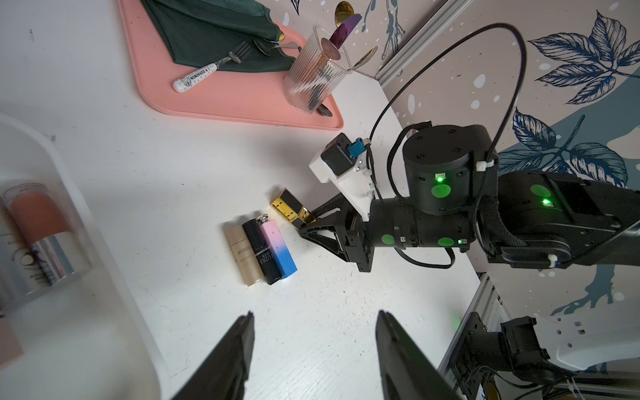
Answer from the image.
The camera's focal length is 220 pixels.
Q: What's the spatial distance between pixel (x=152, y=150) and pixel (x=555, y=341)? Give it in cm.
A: 63.3
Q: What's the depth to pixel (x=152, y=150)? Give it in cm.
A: 25.5
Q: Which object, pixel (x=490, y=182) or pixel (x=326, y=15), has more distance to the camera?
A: pixel (x=326, y=15)
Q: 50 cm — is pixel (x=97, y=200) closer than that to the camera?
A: Yes.
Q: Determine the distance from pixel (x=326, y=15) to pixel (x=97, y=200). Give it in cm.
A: 62.5
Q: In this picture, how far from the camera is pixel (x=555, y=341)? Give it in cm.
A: 35.7
